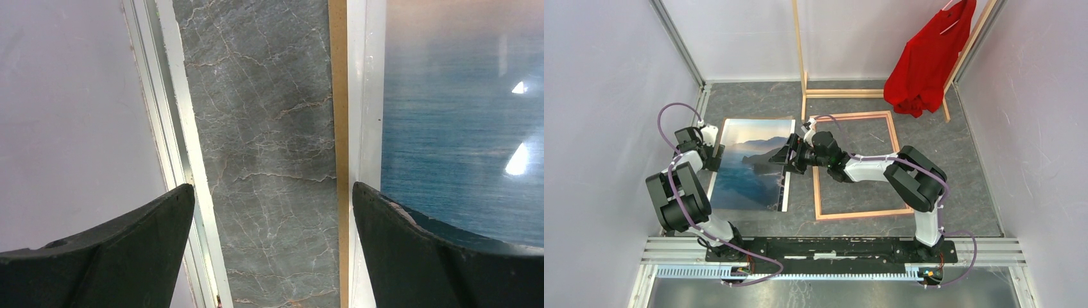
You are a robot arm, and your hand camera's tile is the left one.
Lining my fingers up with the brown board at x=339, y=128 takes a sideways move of 3.5cm to the right.
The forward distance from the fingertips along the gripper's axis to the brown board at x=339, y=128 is 2.4cm.
